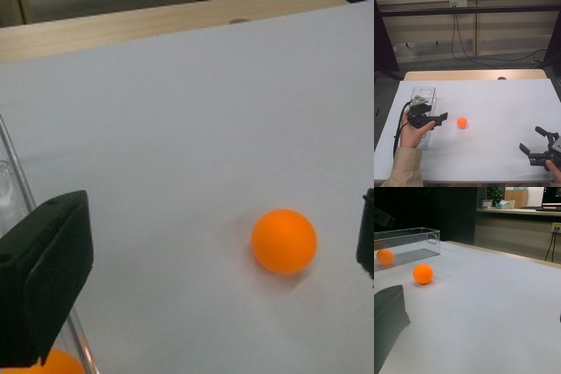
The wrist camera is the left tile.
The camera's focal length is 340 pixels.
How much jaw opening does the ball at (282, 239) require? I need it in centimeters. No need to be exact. 4 centimeters or so.
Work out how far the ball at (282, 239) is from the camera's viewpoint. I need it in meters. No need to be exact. Estimated at 0.20 meters.
